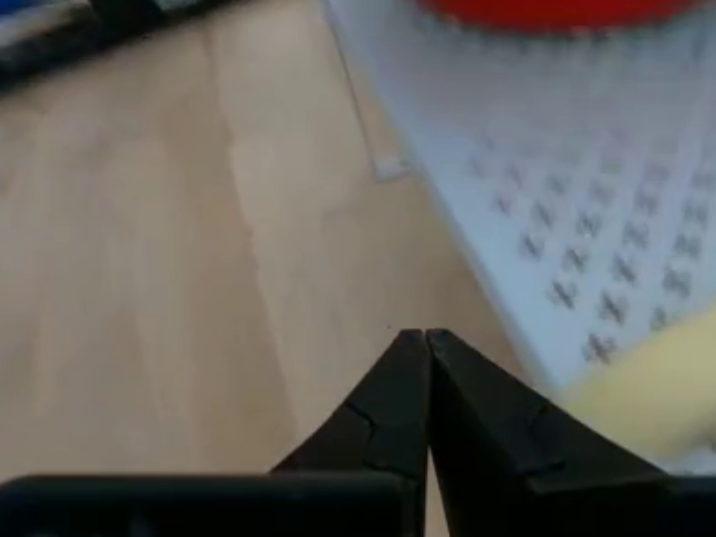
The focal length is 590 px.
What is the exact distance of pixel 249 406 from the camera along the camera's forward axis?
0.294 meters

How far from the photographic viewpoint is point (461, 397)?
78 mm

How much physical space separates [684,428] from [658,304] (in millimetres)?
33

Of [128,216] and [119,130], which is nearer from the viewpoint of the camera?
[128,216]

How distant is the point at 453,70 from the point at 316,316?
16.3 cm

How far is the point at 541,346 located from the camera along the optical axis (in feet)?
0.424

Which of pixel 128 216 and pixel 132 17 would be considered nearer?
pixel 128 216

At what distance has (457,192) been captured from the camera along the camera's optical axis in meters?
0.162

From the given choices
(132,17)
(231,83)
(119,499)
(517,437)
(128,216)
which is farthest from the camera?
(132,17)

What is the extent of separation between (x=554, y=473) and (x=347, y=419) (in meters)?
0.024

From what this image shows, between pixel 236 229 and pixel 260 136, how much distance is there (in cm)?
8.9

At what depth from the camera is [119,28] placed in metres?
0.549

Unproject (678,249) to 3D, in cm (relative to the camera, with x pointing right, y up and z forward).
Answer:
(7.5, 0.4, 13.5)

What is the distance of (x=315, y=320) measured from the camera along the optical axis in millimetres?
316

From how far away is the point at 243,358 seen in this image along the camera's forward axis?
31.2 centimetres

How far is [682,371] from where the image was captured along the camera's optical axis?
108 mm

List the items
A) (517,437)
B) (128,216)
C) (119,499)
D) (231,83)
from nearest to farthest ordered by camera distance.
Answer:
(119,499) → (517,437) → (128,216) → (231,83)

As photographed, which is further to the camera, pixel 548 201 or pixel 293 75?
pixel 293 75

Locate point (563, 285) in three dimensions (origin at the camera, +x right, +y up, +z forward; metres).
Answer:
(0.048, -0.004, 0.137)

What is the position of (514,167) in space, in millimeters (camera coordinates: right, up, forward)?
(43, 28, 162)

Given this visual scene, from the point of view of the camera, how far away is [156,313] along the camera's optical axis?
0.345m

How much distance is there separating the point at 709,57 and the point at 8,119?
1.804ft

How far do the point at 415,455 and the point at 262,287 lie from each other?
0.928 ft
